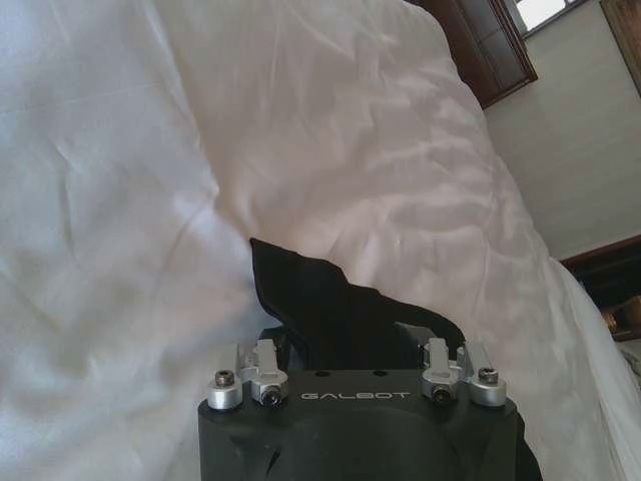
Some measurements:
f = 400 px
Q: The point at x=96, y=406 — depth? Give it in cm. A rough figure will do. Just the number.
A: 14
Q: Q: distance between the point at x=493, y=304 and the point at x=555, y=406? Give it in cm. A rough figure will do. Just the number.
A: 23
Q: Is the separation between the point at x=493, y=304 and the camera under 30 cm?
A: No.
